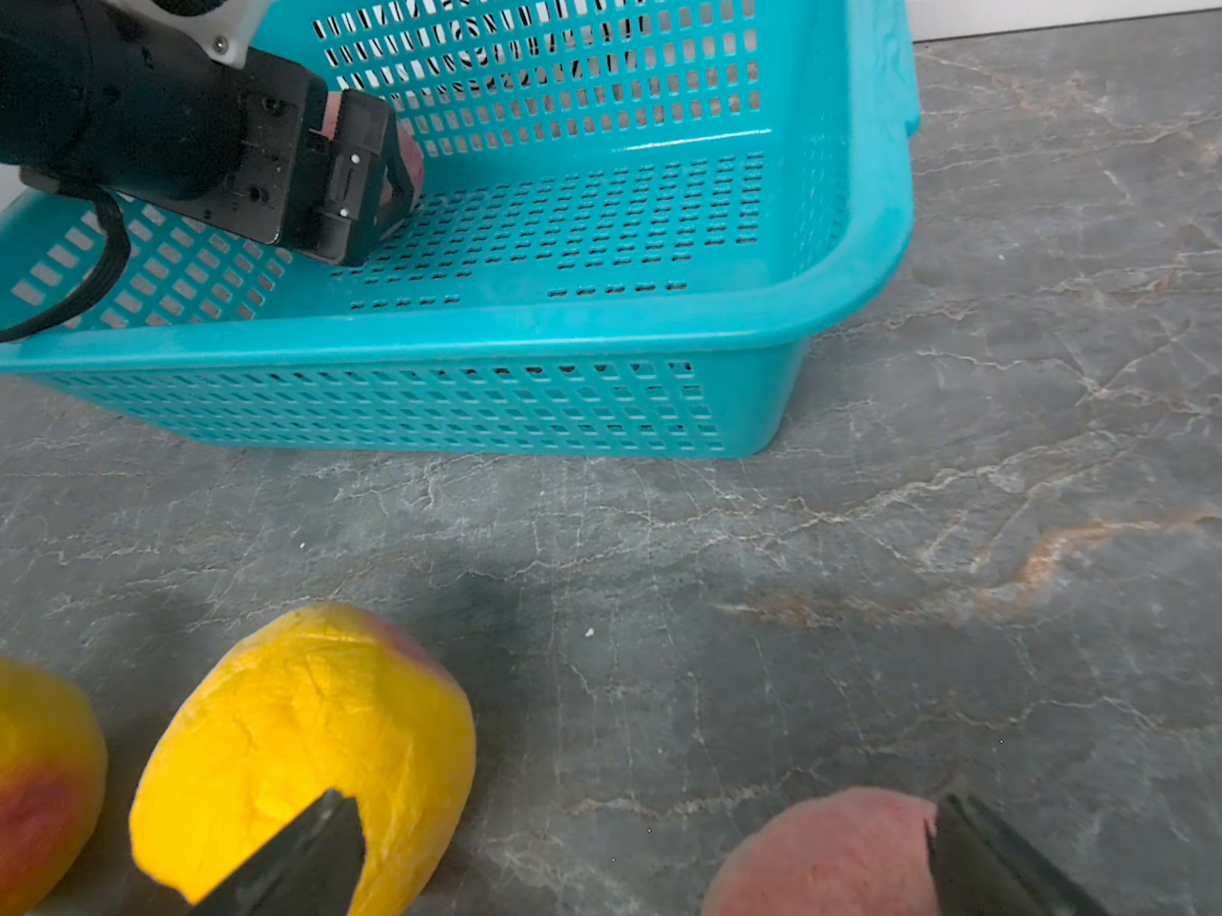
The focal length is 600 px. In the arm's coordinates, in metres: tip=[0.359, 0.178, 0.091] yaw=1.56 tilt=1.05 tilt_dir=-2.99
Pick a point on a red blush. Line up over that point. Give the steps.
Red blush: at (10, 823)
Where the gripper would land: (751, 792)
Offset right in the image ~ -0.208 m
Offset up in the image ~ -0.008 m
Image right, in the arm's axes = (cos(yaw), sin(yaw)) = (cos(1.56), sin(1.56)) = (0.011, 1.000)
Image up, in the arm's axes = (-sin(yaw), cos(yaw)) = (-1.000, 0.011)
Move = offset right * image right + offset up * image up = -0.208 * (0.011, 1.000) + (-0.008) * (-1.000, 0.011) = (0.006, -0.208) m
Goal = tip + move = (0.359, 0.178) + (0.006, -0.208) = (0.365, -0.030) m
Distance to move = sqrt(0.006**2 + (-0.208)**2) = 0.208 m
Lined up before moving (within 0.02 m)? 0.208 >= 0.02, so no
